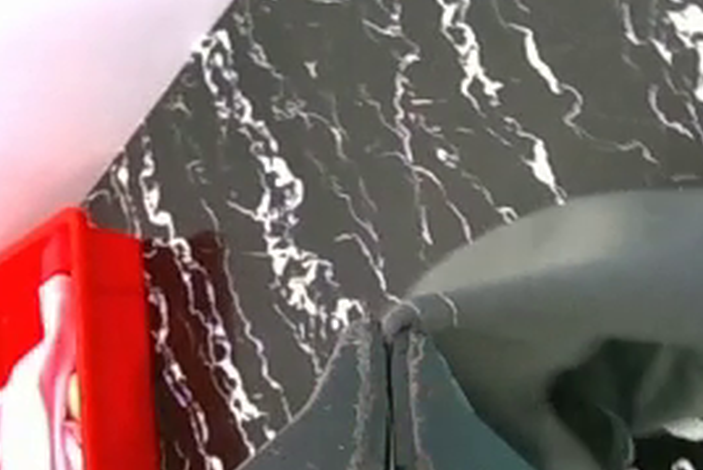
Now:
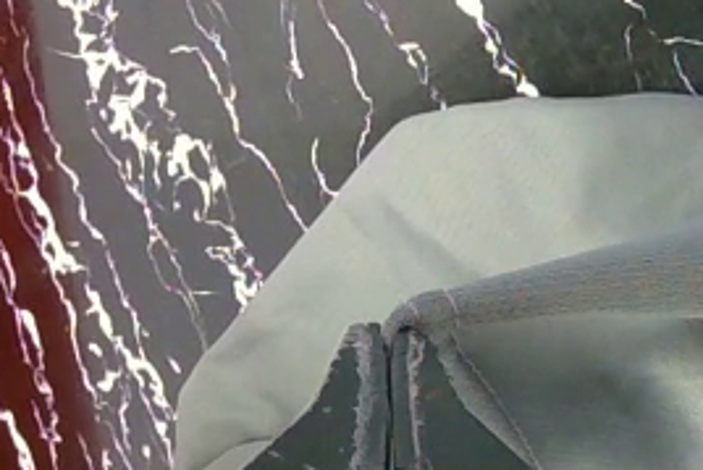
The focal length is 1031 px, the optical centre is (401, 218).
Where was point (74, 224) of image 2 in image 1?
[258, 380]
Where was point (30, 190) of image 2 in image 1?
[223, 360]
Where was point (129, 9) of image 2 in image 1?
[306, 215]
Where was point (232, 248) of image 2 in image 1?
hidden
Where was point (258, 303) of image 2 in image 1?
hidden
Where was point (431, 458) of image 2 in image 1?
on the gripper
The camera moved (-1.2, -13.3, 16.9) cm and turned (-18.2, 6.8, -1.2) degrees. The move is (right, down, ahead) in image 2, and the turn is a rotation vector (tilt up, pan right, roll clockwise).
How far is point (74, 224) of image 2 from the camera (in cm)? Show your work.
Match in image 1: (258, 380)
Lens distortion: small
Corrected for the turn = (258, 380) rotated by (18.2, -6.8, 1.2) degrees = (129, 45)
Shift in y = 45 - 224 = -179 px
Pixels from centre = 45 - 218 = -173 px
Depth = (focal length · move down - pixels from centre · move ahead) / shift = (1031 · (-13.3) - (-173) · 16.9) / (-179) = (-13712.3 - (-2923.7)) / (-179) = -10788.6 / (-179) = 60.3 cm
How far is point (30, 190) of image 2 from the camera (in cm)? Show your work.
Match in image 1: (223, 360)
Lens distortion: small
Corrected for the turn = (223, 360) rotated by (18.2, -6.8, 1.2) degrees = (91, 23)
Shift in y = 23 - 190 = -167 px
Pixels from centre = 23 - 218 = -195 px
Depth = (focal length · move down - pixels from centre · move ahead) / shift = (1031 · (-13.3) - (-195) · 16.9) / (-167) = (-13712.3 - (-3295.5)) / (-167) = -10416.8 / (-167) = 62.4 cm
